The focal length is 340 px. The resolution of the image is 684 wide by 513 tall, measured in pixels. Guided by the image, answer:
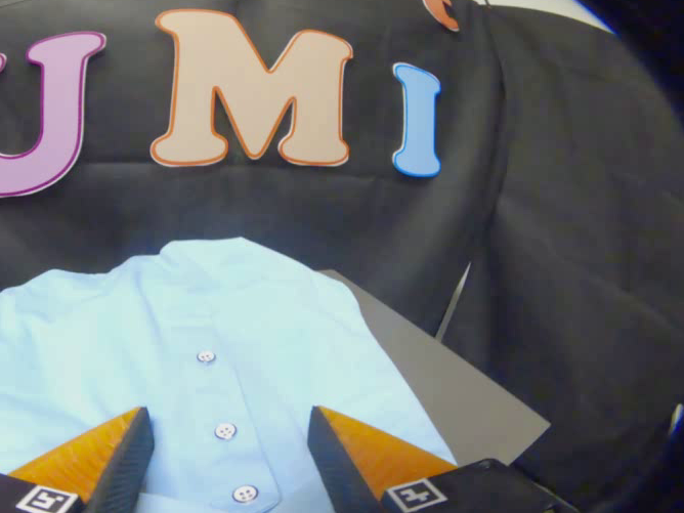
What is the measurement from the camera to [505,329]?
36.32 inches

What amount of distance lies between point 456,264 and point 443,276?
0.06 meters

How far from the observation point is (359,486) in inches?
3.11

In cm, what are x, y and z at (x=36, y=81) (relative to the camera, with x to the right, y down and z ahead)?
(-39.5, -32.0, 26.5)

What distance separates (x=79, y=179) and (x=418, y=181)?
65.6cm

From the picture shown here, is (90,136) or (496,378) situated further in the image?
(496,378)

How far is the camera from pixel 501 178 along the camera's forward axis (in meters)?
0.88

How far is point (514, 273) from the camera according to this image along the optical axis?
89.3 centimetres

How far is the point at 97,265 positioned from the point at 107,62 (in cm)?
38.0

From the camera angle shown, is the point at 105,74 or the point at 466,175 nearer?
the point at 105,74

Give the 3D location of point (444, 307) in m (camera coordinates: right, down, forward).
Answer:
(0.319, 0.165, 0.977)

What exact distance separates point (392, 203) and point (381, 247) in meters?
0.11

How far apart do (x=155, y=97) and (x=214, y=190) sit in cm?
19.9

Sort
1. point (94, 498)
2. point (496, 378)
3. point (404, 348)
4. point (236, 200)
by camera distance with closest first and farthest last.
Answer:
point (94, 498) → point (404, 348) → point (236, 200) → point (496, 378)

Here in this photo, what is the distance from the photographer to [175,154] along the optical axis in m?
0.44

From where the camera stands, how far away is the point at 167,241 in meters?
0.48

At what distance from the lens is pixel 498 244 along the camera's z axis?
3.006ft

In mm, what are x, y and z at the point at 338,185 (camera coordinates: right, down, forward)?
(-1, -151, 622)

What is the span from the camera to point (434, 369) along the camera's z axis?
0.22 metres

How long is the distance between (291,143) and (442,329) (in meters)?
0.80

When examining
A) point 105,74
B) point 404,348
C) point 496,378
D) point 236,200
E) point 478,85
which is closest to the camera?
point 404,348

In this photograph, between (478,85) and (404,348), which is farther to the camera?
(478,85)

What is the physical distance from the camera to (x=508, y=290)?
0.91 m
